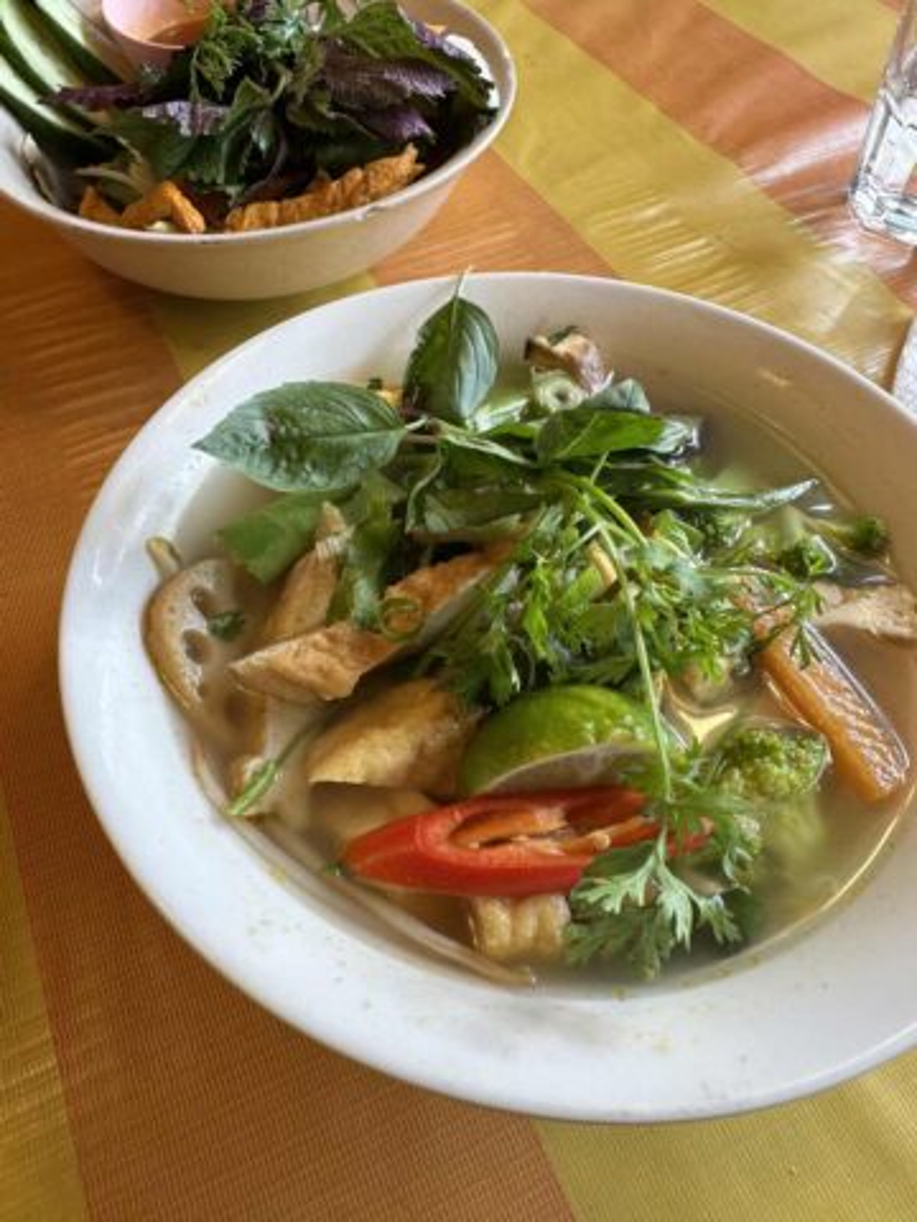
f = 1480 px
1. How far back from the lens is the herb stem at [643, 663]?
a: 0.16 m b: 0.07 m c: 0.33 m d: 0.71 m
c
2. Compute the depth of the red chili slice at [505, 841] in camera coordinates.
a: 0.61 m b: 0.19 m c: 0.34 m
c
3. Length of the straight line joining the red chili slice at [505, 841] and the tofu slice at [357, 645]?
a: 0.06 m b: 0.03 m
a
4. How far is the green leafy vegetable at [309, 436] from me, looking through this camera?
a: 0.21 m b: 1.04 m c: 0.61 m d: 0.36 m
d
